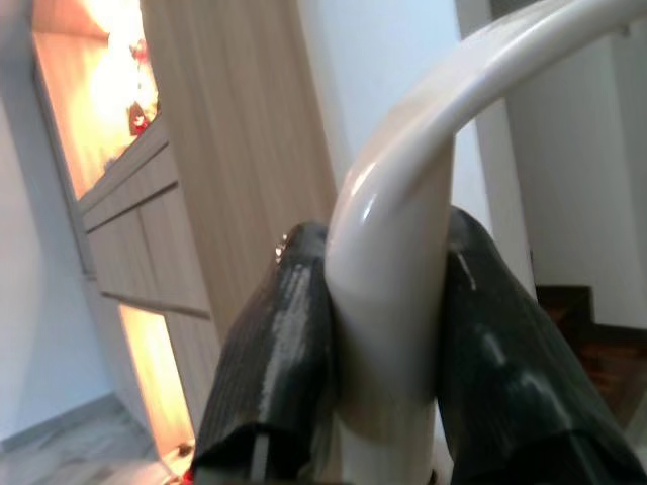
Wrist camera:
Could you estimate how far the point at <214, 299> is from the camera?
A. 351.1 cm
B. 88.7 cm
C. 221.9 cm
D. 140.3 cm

B

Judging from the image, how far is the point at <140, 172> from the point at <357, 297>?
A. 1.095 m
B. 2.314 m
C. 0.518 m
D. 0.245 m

A

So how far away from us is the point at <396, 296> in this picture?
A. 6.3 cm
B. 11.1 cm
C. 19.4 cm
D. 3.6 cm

A

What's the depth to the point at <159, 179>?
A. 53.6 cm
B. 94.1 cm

B

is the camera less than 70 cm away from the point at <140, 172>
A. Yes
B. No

B

